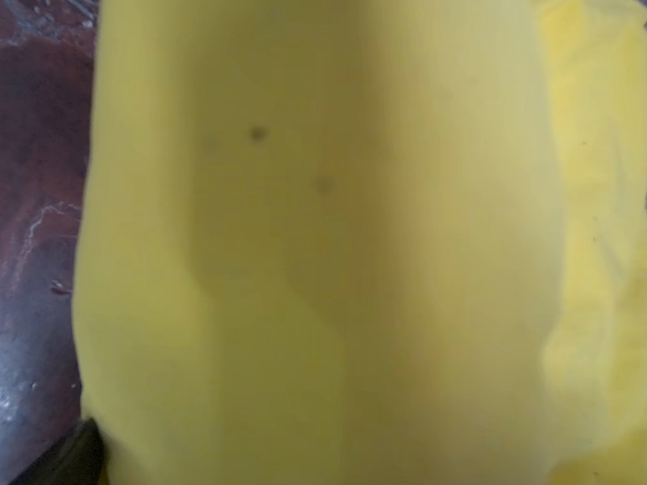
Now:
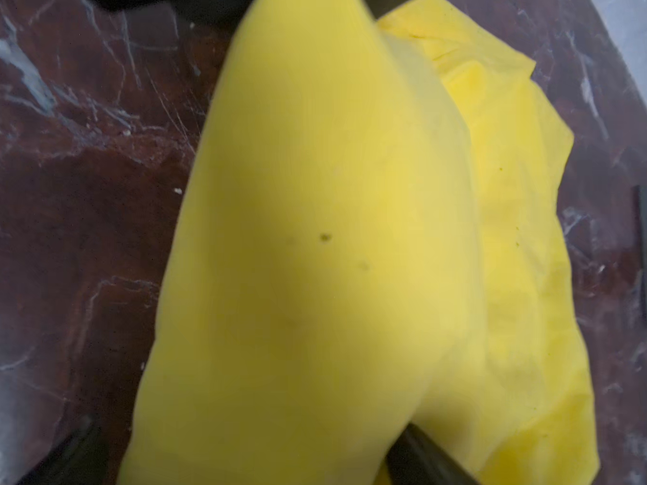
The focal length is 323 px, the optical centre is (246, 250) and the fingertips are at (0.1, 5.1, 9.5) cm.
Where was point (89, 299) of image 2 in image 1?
[29, 227]
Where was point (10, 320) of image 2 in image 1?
out of view
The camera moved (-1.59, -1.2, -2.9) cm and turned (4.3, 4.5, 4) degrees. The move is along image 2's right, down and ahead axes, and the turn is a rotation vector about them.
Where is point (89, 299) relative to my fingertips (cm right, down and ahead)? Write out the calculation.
Match in image 1: (29, 227)
Lens distortion: small
Without the rotation = (29, 227) rotated by (-4.3, -4.5, -4) degrees = (-10, 268)
Disparity in x = -10 - 89 = -99 px
Pixels from centre = -10 - 246 = -256 px
Depth = (focal length * move right - pixels from centre * move ahead) / disparity = (323 * (-1.59) - (-256) * (-2.9)) / (-99) = (-513.57 - 742.4) / (-99) = -1255.97 / (-99) = 12.7 cm
Right of the camera = (x - centre x) * depth / focal length = (89 - 246) * 12.7 / 323 = -6.2 cm
Down from the camera = (y - centre y) * depth / focal length = (299 - 250) * 12.7 / 323 = 1.9 cm
Offset = (right, down, depth) - fingertips = (-6.2, 1.9, 12.7) - (0.1, 5.1, 9.5) = (-6.3, -3.2, 3.2) cm
If I closed now, would that point be between the fingertips? no
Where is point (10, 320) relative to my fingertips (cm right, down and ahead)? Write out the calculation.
Match in image 1: out of view, so can't triangulate
Depth: about 11.6 cm
Right of the camera = (x - centre x) * depth / focal length = (10 - 246) * 11.6 / 323 = -8.5 cm
Down from the camera = (y - centre y) * depth / focal length = (320 - 250) * 11.6 / 323 = 2.5 cm
Offset = (right, down, depth) - fingertips = (-8.5, 2.5, 11.6) - (0.1, 5.1, 9.5) = (-8.6, -2.6, 2.1) cm
If I closed now, would that point be between the fingertips? no
